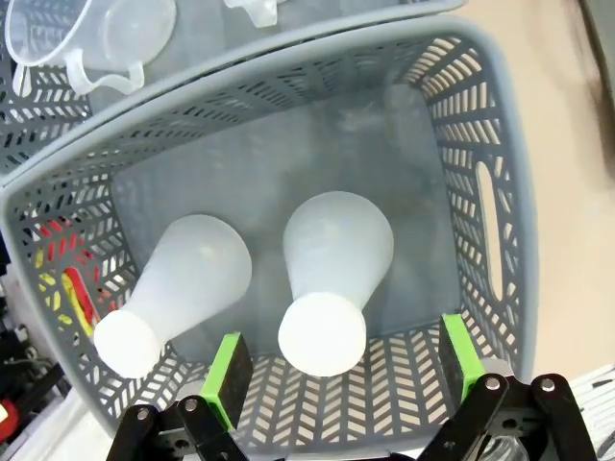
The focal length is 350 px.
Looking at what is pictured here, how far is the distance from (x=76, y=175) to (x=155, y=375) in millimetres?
193

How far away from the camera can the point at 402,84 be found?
233mm

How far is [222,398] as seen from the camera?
4.16 inches

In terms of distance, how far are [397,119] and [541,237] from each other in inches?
6.42

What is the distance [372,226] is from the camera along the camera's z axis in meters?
0.240

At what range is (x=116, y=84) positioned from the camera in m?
0.210

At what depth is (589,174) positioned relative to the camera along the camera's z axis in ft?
0.769

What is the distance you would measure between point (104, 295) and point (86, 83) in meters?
0.173

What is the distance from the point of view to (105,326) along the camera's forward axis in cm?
16.0

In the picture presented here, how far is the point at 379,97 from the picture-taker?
0.240 metres

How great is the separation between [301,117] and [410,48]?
0.123 metres

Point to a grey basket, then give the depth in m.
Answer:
(451, 107), 0.189 m

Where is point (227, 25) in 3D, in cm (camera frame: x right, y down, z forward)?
(-6.5, -16.4, 23.4)

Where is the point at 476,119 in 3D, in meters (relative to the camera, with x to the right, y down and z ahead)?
(0.085, -0.059, 0.157)

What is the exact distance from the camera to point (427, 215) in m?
0.262

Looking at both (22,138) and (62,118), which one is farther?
(62,118)

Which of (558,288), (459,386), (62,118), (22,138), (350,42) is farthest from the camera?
(558,288)

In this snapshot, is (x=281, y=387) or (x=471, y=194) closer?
(x=471, y=194)
